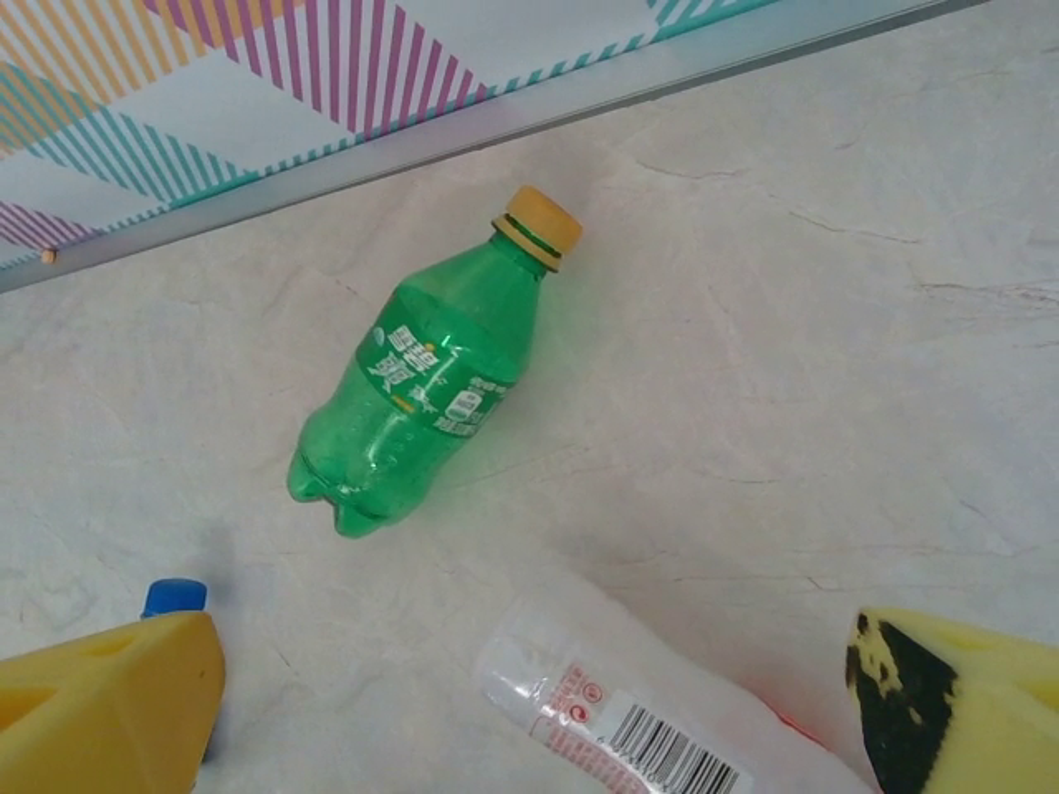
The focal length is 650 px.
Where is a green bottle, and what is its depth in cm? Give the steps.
Pixel: (434, 394)
Edges: (326, 502), (556, 205)
Apparent span = √((556 - 326)² + (502 - 205)²) = 376 px
Real span ≈ 14.5 cm
Depth = focal length · real span / apparent span = 650 · 14.5 / 376 = 25.1 cm
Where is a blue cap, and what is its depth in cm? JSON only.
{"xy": [174, 597], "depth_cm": 35.4}
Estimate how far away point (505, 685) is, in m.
0.214
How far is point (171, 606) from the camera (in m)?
0.352
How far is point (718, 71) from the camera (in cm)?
25.9
